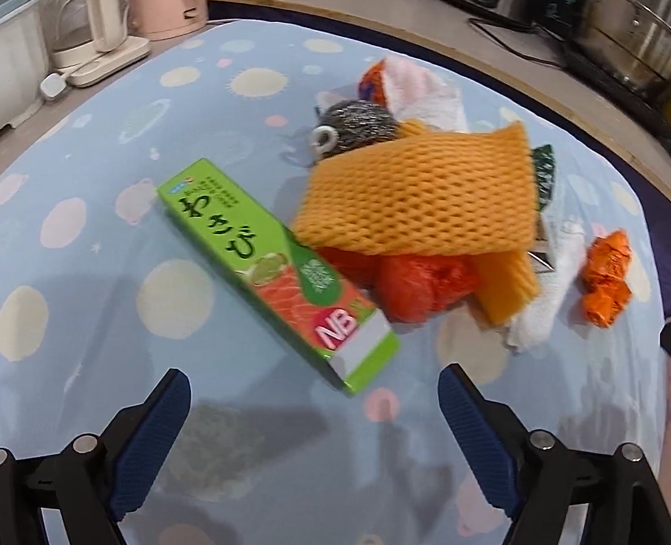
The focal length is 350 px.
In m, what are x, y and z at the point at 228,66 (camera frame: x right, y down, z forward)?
(-0.119, -0.237, 0.342)

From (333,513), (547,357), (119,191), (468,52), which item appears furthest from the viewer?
(468,52)

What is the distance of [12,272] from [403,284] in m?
0.267

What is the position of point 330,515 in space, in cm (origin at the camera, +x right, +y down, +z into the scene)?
(0.0, 11.9, 14.3)

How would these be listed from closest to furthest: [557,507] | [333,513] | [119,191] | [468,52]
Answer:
[557,507]
[333,513]
[119,191]
[468,52]

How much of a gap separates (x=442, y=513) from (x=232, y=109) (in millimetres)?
350

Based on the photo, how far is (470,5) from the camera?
54.9 centimetres

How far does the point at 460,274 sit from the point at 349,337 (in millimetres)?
68

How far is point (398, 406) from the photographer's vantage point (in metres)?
0.178

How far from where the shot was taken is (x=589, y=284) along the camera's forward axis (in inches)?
9.57

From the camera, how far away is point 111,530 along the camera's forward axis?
0.135ft

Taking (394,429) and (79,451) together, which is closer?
(79,451)

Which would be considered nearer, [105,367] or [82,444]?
[82,444]

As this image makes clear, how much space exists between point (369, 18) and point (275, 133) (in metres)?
0.326

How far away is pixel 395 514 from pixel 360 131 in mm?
235

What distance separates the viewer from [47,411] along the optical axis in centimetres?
13.9

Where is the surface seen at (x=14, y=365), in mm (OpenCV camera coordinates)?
(-198, 59, 146)

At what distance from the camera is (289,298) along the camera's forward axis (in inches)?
6.74

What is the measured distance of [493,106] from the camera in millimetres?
364

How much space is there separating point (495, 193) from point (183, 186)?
176 mm

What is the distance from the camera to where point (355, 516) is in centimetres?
14.4

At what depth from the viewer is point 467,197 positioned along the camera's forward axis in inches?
6.24
